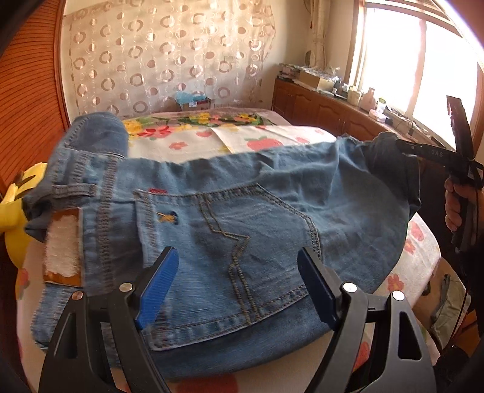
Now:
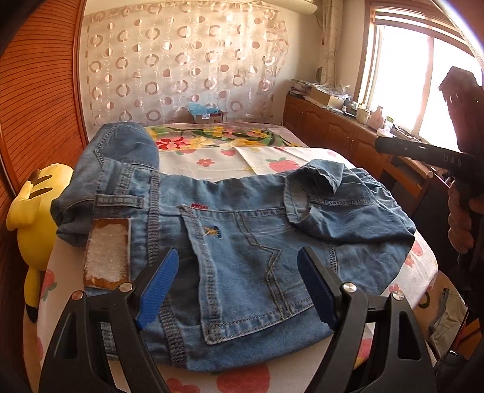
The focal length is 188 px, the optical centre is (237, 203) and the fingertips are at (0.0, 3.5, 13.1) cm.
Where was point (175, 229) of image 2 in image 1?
[126, 217]
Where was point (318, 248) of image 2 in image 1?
[297, 233]
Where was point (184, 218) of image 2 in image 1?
[137, 204]
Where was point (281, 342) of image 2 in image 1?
[248, 351]
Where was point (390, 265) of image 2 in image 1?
[388, 251]
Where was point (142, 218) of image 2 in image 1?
[93, 207]
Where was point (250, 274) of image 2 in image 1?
[210, 268]
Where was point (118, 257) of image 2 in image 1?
[71, 250]
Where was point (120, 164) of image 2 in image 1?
[77, 152]
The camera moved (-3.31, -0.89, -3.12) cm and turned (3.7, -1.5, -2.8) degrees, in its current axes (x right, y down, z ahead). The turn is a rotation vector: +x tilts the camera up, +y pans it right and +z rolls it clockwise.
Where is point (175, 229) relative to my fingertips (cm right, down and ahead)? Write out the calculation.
In image 1: (126, 217)
Lens distortion: too large to triangulate
Depth ≈ 17.5 cm
Right of the camera ≈ -6.0 cm
Down from the camera ≈ 2.5 cm
Offset = (right, down, depth) - fingertips = (-6.0, 2.5, 17.5) - (0.0, 3.5, 13.1) = (-6.0, -1.0, 4.4) cm
Between the fingers? no
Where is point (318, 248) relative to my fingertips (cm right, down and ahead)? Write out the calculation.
In image 1: (297, 233)
Lens distortion: too large to triangulate
Depth ≈ 20.1 cm
Right of the camera ≈ 9.5 cm
Down from the camera ≈ 5.2 cm
Offset = (right, down, depth) - fingertips = (9.5, 5.2, 20.1) - (0.0, 3.5, 13.1) = (9.5, 1.7, 7.0) cm
Between the fingers? no
